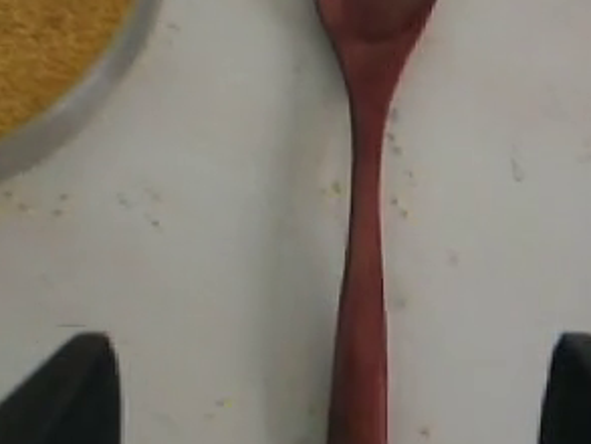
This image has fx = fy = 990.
1. Point [29, 140] is how far from the camera (centimetres)? Tell me briefly.
Close to 22.7 cm.
2. Under 40 cm from the camera, point [351, 285]? (Y/N)
Y.
3. how far away is point [47, 299] from the camera in this shot
In centimetres, please. Tell me briefly.
Approximately 27.4 cm.
4. Depth to point [132, 154], please. In centimetres, please. Tell me briefly.
Somewhere near 28.4 cm.
5. In this picture, how far from the camera is point [513, 218] (centimetres)? Tell me briefly.
Looks like 27.8 cm.
6. Please report the distance between the lens and point [313, 287]. In centimetres, please. Tell me briefly.
Around 27.4 cm.
